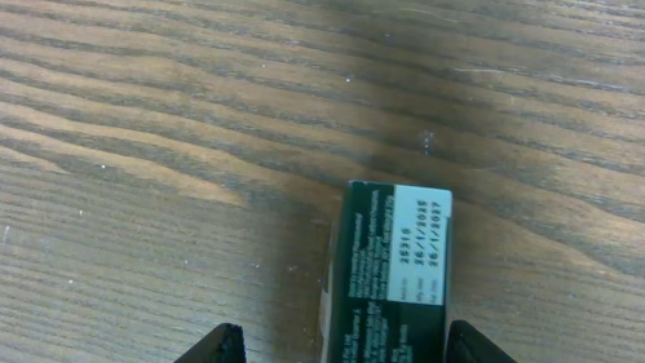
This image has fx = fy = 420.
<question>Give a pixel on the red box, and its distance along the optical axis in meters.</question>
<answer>Can't see any red box</answer>
